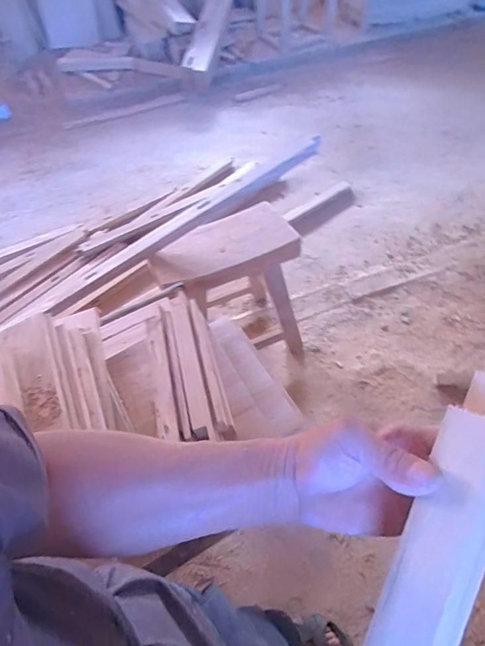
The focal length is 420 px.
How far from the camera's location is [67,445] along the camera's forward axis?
324 millimetres

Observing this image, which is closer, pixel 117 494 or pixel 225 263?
pixel 117 494

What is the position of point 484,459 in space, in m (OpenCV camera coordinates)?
(0.148, 0.084, 0.257)

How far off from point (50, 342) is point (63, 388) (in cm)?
8.5

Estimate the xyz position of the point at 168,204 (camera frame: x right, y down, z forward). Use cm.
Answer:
(-38.3, -61.7, 217.1)

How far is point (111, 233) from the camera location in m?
2.005

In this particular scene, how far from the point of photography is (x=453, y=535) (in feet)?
0.848

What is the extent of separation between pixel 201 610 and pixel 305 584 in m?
0.867

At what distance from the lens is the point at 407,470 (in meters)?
0.269

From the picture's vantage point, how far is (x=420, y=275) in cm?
187.5

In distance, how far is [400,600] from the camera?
10.58 inches

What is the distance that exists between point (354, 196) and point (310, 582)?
179.6cm

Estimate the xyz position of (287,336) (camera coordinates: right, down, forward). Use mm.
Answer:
(176, 53, 1623)

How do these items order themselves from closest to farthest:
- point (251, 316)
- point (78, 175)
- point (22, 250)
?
point (251, 316) → point (22, 250) → point (78, 175)

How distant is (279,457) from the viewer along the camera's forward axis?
326mm

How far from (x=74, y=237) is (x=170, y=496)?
1.958 m

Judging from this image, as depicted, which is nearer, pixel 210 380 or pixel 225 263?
pixel 210 380

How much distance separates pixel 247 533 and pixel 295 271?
1092 millimetres

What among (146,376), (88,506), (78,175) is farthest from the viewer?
(78,175)

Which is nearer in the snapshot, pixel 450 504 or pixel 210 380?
pixel 450 504

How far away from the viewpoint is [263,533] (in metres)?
1.253

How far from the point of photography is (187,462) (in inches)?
12.82

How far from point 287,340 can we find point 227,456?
129.4 cm
